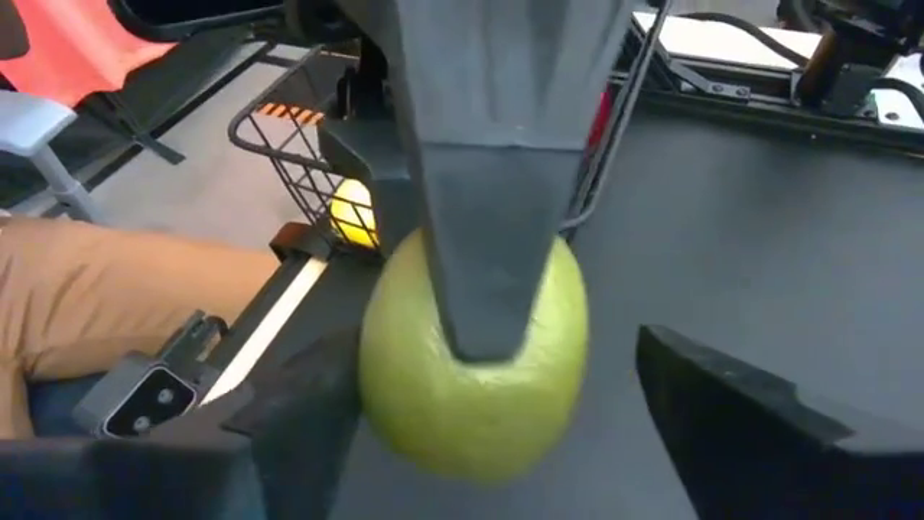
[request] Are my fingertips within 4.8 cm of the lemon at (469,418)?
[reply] yes
